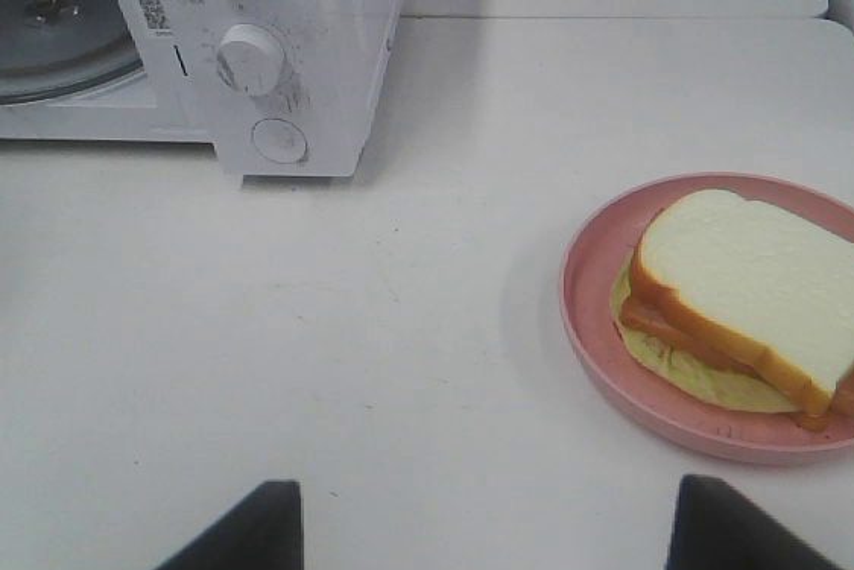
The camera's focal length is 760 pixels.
Would the sandwich at (x=769, y=297) remain out ahead of the end effector after it moves 0.7 meters forward?
no

Is the round pink plate at (x=608, y=356) within a radius of 0.7 meters around the gripper fingertips?
yes

How far to the side of the end effector does the sandwich at (x=769, y=297) lie?
0.150 meters to the right

